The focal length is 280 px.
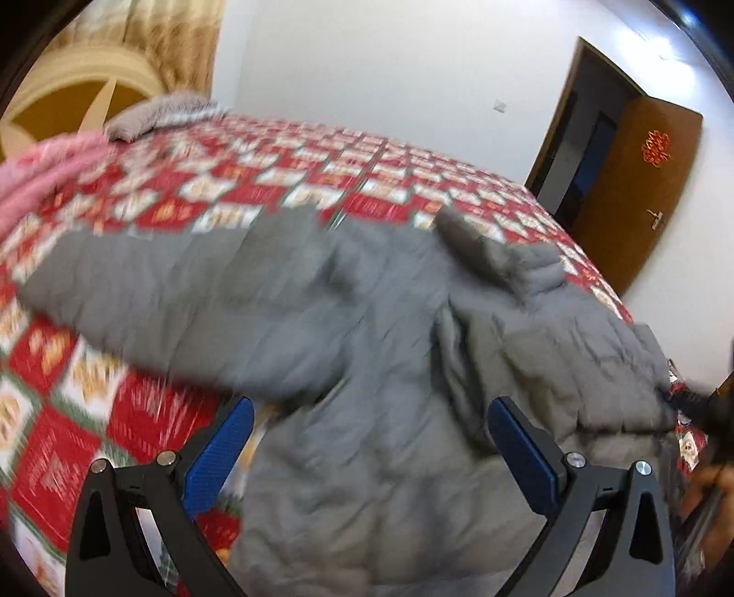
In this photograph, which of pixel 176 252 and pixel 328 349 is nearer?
pixel 328 349

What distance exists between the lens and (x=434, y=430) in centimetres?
15.1

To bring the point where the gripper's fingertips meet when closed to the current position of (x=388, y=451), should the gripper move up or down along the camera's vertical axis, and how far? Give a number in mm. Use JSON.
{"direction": "down", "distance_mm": 37}

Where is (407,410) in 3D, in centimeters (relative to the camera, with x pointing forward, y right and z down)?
(15.7, 2.2, 5.6)

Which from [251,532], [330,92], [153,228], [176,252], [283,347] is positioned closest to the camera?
[251,532]

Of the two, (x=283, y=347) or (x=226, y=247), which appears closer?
(x=283, y=347)

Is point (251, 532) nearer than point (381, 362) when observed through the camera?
Yes

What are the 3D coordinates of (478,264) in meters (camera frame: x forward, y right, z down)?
(0.278, 0.114, -0.052)

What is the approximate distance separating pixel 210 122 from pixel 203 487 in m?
1.364

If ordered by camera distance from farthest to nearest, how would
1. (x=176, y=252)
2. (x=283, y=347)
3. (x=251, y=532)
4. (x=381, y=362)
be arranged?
(x=176, y=252)
(x=381, y=362)
(x=283, y=347)
(x=251, y=532)

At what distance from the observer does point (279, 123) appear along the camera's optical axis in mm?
952

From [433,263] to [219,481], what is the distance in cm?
25.2

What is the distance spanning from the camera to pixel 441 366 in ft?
0.621

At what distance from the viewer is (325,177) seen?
0.471 meters

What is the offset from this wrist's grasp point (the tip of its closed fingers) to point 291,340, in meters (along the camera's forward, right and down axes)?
(0.015, -0.041, -0.020)

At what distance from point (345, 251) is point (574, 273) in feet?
1.607

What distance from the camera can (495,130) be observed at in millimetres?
1656

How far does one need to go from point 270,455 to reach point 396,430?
68 millimetres

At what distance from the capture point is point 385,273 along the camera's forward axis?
0.237 meters

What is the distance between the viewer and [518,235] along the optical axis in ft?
1.664

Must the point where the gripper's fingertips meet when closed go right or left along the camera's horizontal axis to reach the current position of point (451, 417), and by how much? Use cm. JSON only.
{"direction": "right", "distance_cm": 5.0}

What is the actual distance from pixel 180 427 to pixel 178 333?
0.059 metres

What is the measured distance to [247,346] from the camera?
13.7 cm

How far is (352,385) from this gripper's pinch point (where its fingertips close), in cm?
2.4

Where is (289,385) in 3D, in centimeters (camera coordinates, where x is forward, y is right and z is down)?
(13.5, -4.1, 3.6)

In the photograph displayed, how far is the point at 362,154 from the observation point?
0.685 meters

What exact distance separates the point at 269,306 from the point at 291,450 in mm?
81
